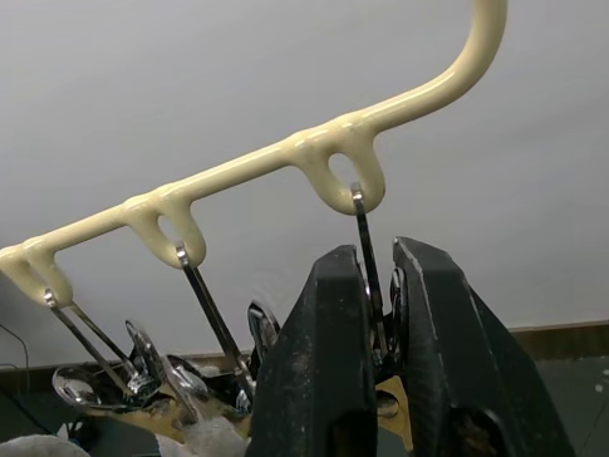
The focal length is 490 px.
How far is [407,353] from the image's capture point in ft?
0.291

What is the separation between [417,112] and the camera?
0.108 meters

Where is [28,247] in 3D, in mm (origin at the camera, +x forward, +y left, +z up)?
(148, 81, -6)

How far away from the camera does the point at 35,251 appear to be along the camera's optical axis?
0.488ft

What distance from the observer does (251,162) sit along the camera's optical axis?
0.127 metres

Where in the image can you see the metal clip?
[363, 226]

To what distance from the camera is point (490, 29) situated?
0.302 ft

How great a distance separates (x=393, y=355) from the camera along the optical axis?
9.2 centimetres

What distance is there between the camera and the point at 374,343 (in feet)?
0.306

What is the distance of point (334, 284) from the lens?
0.263 ft

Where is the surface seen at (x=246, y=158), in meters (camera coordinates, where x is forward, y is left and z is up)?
(0.129, 0.015, 0.018)
